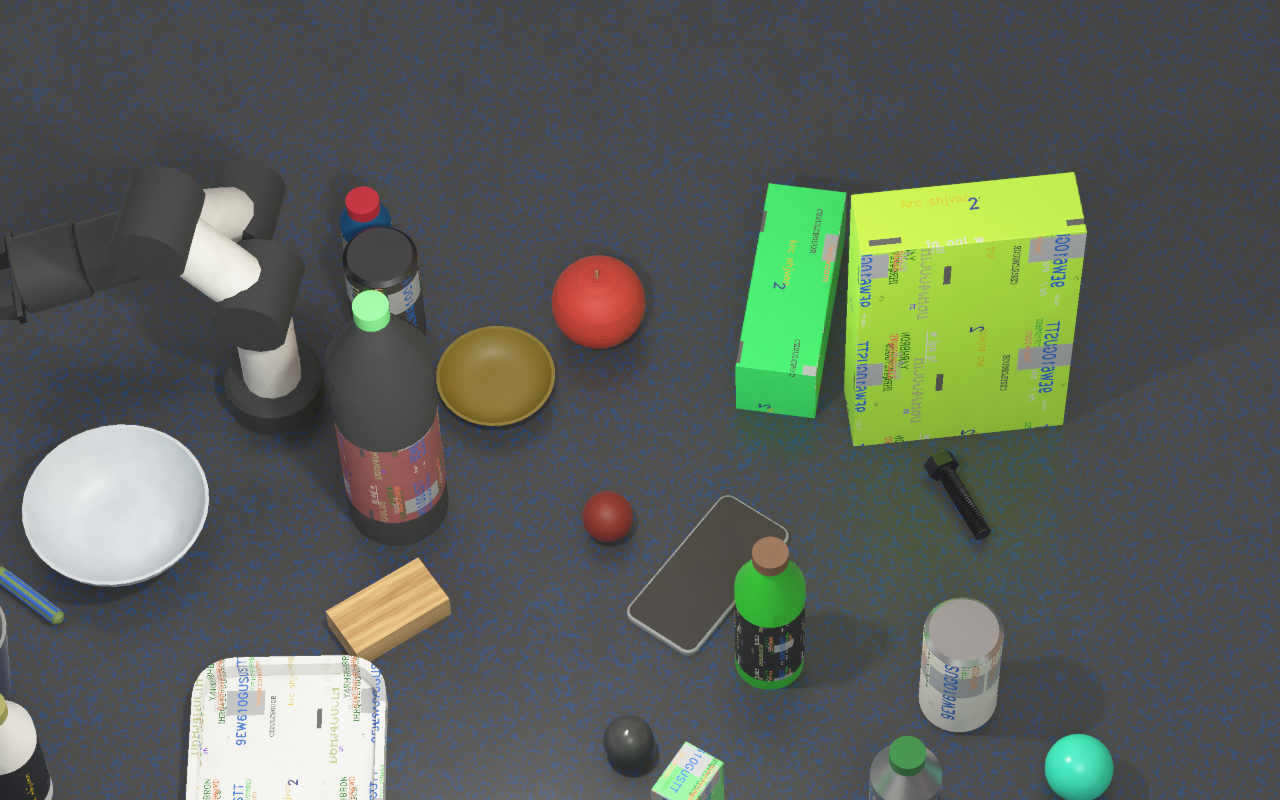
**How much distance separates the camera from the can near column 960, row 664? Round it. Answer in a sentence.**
I'd say 3.3 meters.

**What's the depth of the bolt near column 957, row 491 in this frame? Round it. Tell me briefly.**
3.5 meters from the camera.

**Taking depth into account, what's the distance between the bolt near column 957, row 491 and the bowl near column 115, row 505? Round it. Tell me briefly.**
Close to 0.7 meters.

